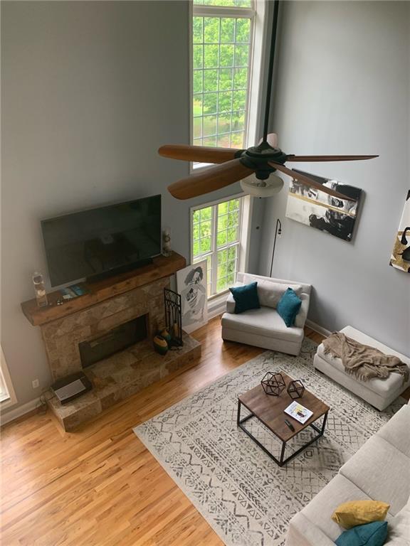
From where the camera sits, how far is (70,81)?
4.00 m

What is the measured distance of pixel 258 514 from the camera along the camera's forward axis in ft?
13.2

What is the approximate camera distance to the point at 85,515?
4047 mm

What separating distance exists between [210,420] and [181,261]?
1976 mm

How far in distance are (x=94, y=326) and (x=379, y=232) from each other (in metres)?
3.62

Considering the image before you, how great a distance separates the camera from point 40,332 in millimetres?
4766

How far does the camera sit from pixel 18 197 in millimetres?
4086

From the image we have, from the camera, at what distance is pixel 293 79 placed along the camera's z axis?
18.3 ft

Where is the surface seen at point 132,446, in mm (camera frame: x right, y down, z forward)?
(-803, 1914, 4676)

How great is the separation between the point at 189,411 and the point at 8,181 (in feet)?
10.5

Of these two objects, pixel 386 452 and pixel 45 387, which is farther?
pixel 45 387

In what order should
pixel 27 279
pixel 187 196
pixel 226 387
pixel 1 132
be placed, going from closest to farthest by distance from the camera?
pixel 187 196, pixel 1 132, pixel 27 279, pixel 226 387

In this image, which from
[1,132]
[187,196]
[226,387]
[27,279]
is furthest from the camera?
[226,387]

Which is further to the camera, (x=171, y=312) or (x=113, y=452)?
(x=171, y=312)

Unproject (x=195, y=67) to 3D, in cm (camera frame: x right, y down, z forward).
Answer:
(-12, -247, 510)

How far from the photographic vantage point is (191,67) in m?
4.86

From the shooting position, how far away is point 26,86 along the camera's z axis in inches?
148

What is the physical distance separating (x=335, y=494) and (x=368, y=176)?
136 inches

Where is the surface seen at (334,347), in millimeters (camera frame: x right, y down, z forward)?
(1643, 946, 5406)

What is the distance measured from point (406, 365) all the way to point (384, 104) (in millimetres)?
3040

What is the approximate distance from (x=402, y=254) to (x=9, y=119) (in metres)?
4.37

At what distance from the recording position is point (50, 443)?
4707 millimetres

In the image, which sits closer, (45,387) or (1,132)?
(1,132)
